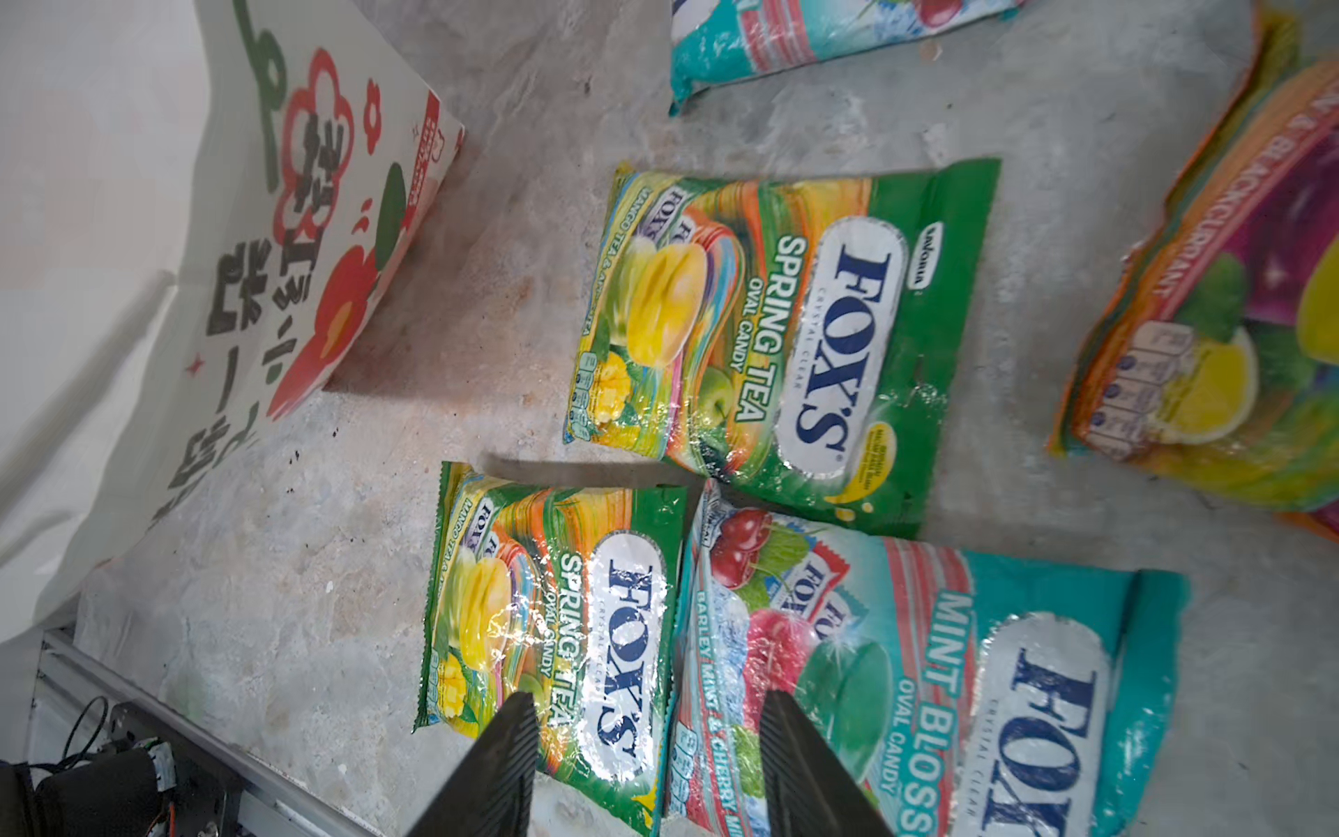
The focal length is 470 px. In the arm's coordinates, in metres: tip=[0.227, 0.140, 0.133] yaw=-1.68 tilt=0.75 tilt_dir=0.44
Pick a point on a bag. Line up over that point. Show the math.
Bag: pixel (555, 565)
Spot straight below the gripper: (745, 630)
Error right in the picture ≈ -0.088 m
Error up in the picture ≈ 0.020 m
Picture right, in the arm's axes = (cos(yaw), sin(yaw)) = (cos(-1.68), sin(-1.68)) = (-0.109, -0.994)
Picture up, in the arm's axes = (-sin(yaw), cos(yaw)) = (0.994, -0.109)
Move = error right × picture right + error up × picture up = -0.088 × (-0.109, -0.994) + 0.020 × (0.994, -0.109) = (0.029, 0.085) m
Goal = tip + move = (0.227, 0.140) + (0.029, 0.085) = (0.256, 0.225) m
Distance to move = √(0.029² + 0.085²) = 0.090 m
Lined up before moving (within 0.02 m)? 0.090 ≥ 0.02, so no
